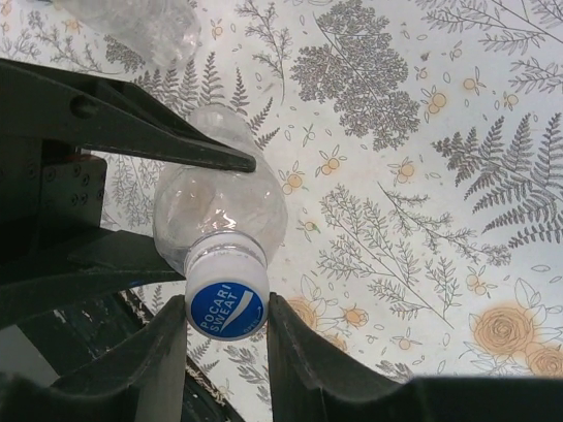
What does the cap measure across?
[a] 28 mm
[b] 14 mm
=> a
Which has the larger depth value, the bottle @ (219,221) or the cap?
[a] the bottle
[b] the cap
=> a
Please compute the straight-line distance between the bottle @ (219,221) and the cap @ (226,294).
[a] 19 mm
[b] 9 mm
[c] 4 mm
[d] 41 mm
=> d
